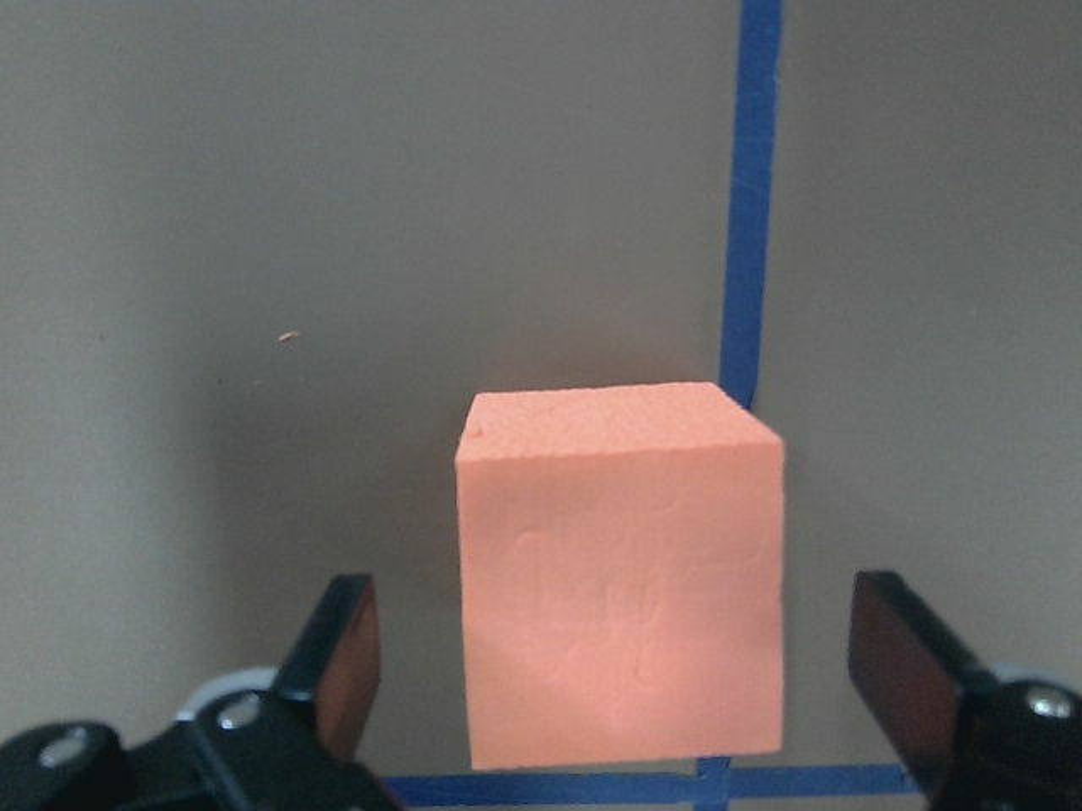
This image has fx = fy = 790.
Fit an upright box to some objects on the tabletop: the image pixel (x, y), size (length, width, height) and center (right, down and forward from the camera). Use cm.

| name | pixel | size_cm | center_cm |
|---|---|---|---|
| orange foam cube | [621, 548] | [6.2, 5.9, 6.2] | [1.4, 3.1, 17.4] |

